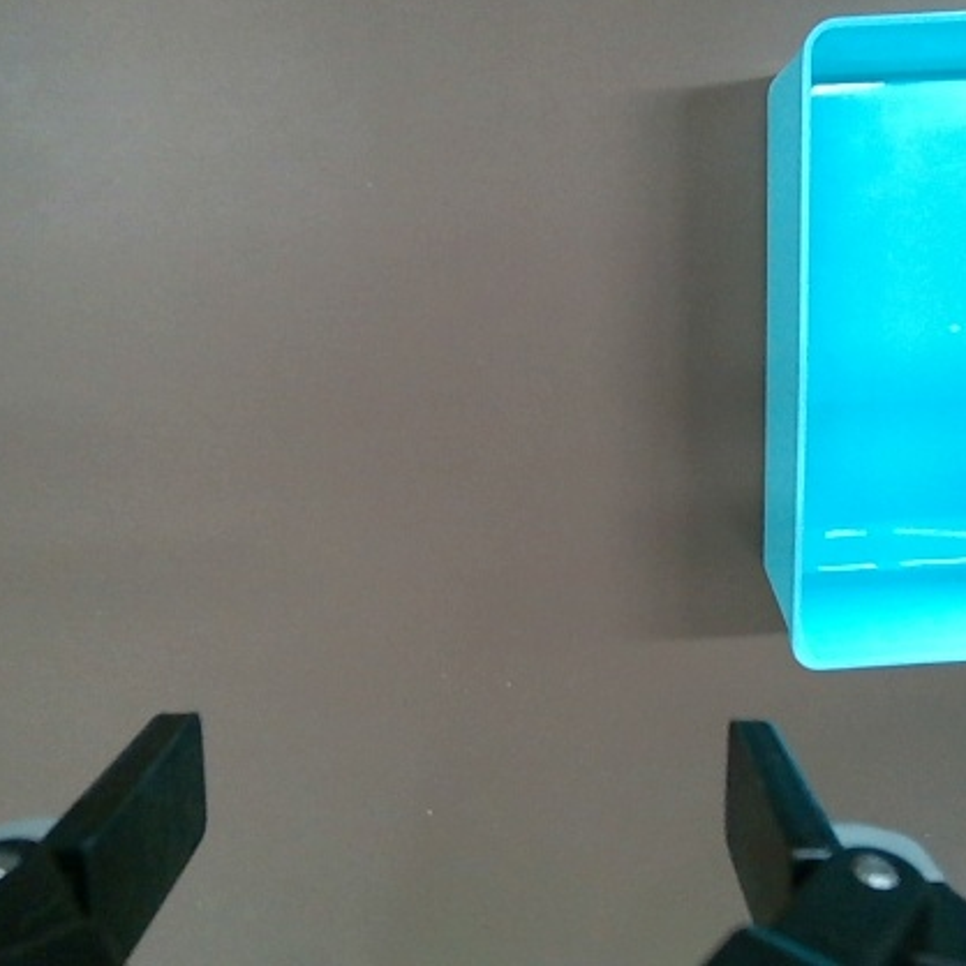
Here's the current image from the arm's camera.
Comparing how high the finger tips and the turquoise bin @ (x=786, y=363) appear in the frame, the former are lower.
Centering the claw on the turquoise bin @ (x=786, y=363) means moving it 6 inches to the right and 2 inches up.
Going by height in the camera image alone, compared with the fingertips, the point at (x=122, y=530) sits higher.
